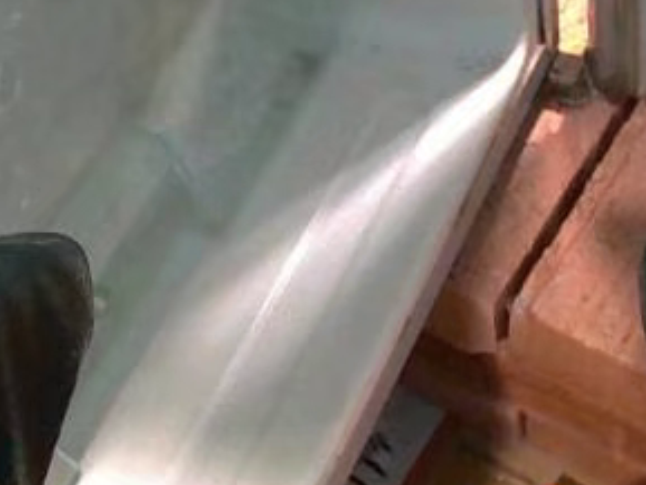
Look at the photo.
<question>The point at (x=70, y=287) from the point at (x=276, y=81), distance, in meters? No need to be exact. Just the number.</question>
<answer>0.30</answer>
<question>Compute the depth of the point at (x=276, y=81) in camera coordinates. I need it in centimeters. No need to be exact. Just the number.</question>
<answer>38</answer>
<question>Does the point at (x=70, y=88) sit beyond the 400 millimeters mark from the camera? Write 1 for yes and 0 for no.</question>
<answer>0</answer>
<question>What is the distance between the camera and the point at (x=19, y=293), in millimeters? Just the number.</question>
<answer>79</answer>
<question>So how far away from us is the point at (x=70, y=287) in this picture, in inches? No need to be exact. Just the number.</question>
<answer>4</answer>
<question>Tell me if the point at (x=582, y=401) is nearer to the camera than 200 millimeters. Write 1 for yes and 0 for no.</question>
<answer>0</answer>
